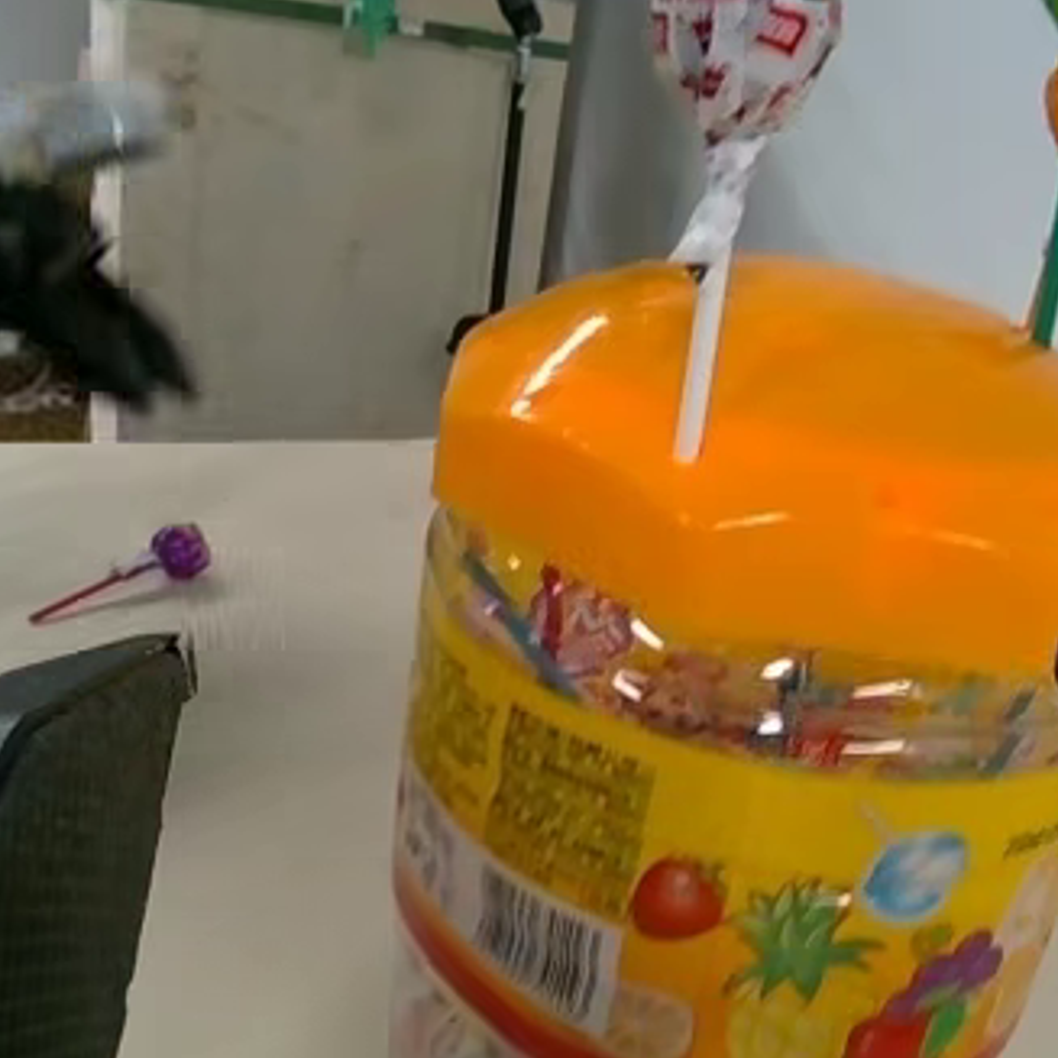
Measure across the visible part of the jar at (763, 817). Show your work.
Actual size ≈ 13.0 cm
Edges: (411, 680), (1050, 929)
Size in pixels = √((1050 - 411)² + (929 - 680)²) = 686 px
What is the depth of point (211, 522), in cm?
65.8
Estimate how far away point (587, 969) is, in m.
0.23
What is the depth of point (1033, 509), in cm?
19.5
